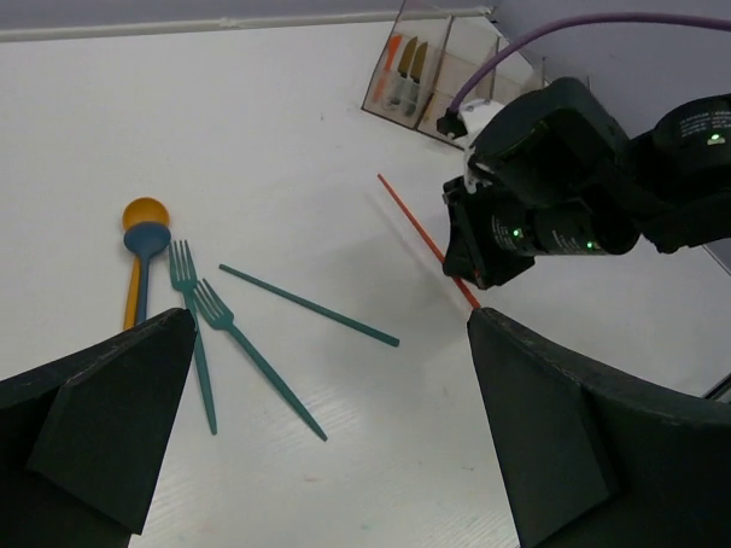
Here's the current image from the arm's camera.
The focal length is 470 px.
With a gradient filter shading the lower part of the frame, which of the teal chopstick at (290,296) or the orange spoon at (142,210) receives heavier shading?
The teal chopstick.
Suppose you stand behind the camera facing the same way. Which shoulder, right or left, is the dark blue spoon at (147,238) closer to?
Left.
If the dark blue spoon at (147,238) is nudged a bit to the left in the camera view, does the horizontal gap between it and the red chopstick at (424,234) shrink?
No.
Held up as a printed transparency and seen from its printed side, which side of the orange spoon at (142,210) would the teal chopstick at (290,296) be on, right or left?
Right.
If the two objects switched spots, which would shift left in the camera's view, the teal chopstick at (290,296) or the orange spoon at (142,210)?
The teal chopstick.
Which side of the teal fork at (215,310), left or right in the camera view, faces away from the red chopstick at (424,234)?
Left.
